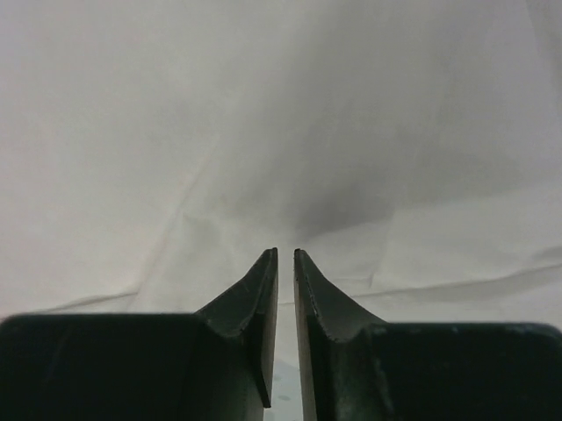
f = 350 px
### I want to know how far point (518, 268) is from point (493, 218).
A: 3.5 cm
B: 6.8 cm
A

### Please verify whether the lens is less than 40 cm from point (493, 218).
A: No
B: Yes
B

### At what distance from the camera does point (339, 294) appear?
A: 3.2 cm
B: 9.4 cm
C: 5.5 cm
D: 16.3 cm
B

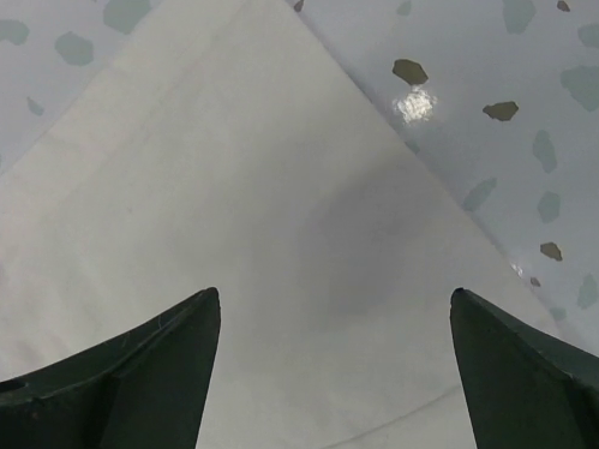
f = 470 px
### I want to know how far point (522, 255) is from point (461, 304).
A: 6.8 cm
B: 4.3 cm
A

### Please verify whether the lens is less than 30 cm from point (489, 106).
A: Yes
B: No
A

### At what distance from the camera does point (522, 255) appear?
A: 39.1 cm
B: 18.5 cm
B

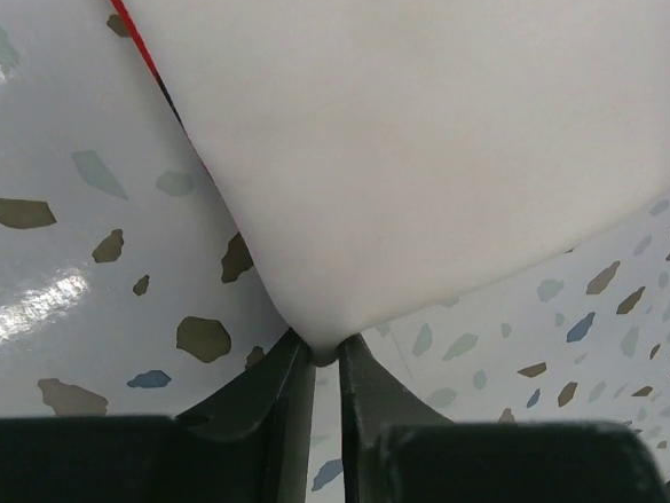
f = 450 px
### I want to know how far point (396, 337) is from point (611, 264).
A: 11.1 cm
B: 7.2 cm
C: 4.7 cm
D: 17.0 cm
A

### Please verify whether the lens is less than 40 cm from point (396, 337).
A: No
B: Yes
B

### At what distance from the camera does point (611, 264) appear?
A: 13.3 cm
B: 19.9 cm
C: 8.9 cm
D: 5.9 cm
B

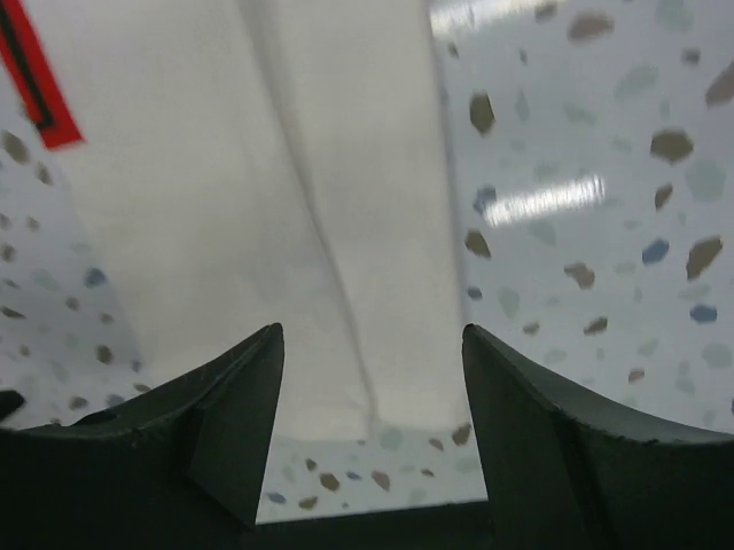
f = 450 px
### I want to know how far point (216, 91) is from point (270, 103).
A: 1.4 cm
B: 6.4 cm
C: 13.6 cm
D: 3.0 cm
D

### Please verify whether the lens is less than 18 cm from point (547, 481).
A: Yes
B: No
A

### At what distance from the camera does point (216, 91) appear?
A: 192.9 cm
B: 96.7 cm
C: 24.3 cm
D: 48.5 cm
C

